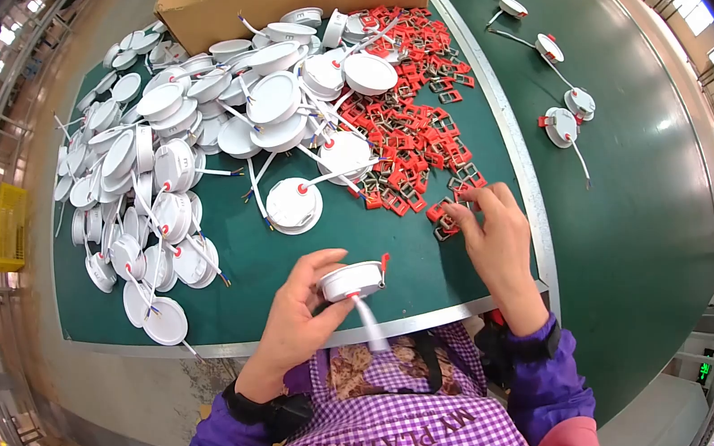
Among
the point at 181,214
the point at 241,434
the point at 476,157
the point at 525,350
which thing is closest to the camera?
the point at 241,434

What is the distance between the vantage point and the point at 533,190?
346mm

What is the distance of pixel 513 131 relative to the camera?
1.184 feet

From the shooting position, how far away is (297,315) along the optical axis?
238mm

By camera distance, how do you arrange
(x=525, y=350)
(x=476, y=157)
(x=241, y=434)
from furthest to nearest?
1. (x=476, y=157)
2. (x=525, y=350)
3. (x=241, y=434)

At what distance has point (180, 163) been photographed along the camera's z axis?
10.66 inches

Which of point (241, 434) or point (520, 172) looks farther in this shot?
point (520, 172)

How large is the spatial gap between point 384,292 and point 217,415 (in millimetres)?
250

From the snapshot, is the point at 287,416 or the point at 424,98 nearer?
the point at 287,416

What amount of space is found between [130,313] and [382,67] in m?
0.51

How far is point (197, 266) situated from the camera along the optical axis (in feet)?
1.01

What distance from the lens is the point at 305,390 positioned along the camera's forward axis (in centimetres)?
32.1

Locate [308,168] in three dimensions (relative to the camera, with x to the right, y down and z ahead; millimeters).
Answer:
(-62, -71, 350)

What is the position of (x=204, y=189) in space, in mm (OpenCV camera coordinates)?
(-216, -50, 350)

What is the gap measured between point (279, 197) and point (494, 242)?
0.24 meters

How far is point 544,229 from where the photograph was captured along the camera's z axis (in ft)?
1.11

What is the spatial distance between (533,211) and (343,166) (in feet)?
0.90

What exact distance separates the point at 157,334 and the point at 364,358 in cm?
29.4

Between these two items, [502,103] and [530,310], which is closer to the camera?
[530,310]

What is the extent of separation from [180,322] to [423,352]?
33.2cm

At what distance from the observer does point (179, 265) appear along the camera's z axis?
313 millimetres

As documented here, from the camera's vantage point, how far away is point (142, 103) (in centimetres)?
26.5

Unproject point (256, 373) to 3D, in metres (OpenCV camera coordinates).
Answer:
(-0.098, 0.147, 0.230)
